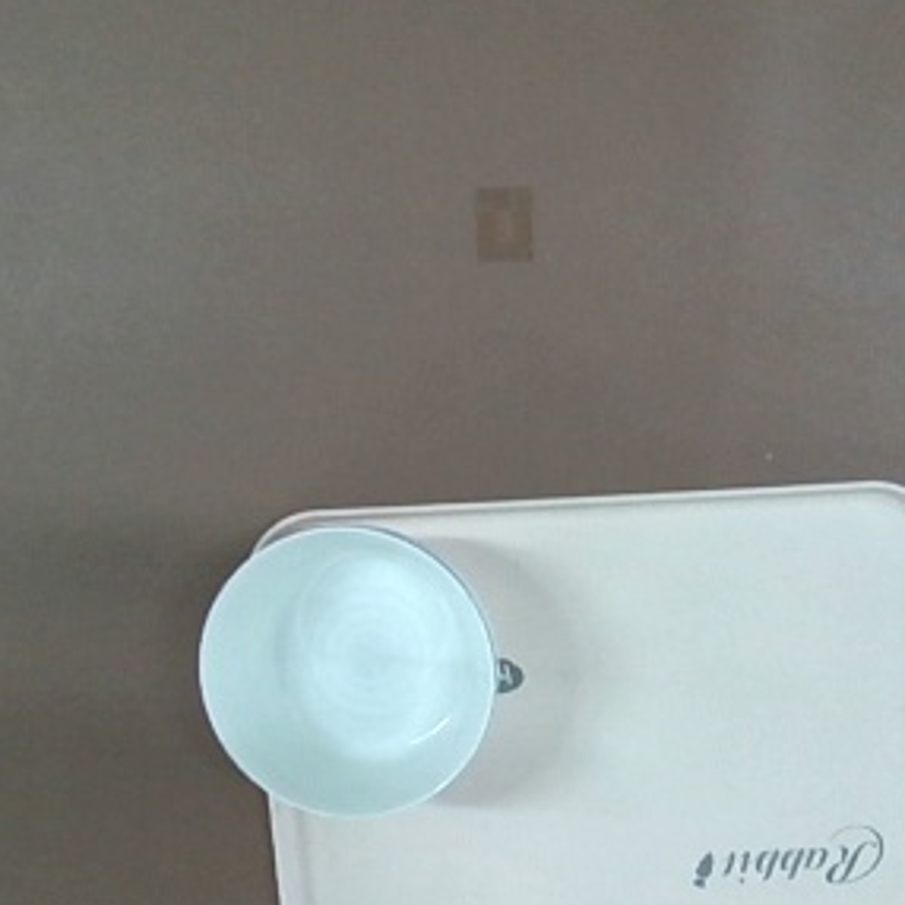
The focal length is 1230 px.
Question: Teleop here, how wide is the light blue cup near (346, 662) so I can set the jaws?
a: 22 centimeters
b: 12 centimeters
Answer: b: 12 centimeters

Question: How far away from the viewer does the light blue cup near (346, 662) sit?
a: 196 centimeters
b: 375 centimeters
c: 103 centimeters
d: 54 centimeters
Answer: d: 54 centimeters

